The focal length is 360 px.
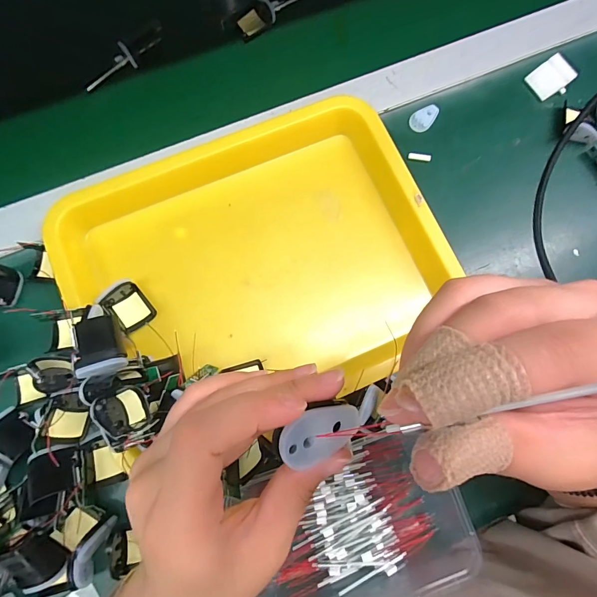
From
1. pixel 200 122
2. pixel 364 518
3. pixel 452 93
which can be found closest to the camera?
pixel 364 518

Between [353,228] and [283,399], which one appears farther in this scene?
[353,228]

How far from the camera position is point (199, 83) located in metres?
0.424

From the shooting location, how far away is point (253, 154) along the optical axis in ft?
1.215

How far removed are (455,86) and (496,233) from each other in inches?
6.54

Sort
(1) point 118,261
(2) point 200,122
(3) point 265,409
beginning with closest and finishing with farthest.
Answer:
1. (3) point 265,409
2. (1) point 118,261
3. (2) point 200,122

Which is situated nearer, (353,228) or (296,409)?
(296,409)

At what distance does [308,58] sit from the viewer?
500 mm

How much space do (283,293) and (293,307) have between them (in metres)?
0.017

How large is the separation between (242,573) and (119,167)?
0.367 m

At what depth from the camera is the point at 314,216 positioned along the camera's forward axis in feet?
1.199

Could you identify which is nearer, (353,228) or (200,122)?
(353,228)

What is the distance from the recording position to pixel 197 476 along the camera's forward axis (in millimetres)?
113

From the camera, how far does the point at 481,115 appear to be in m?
0.389

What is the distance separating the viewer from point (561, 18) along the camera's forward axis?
1.332 feet

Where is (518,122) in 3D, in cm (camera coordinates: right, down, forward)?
(23.7, -19.0, 39.1)

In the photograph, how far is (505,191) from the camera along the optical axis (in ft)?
1.229

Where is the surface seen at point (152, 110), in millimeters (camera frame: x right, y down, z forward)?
(-168, -218, 421)

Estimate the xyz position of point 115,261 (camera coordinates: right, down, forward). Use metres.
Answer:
(-0.172, -0.035, 0.342)

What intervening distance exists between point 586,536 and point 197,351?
30.5 cm

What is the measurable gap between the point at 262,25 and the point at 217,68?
0.067m

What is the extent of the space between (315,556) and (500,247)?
0.329 meters

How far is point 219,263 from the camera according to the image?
35.5 centimetres
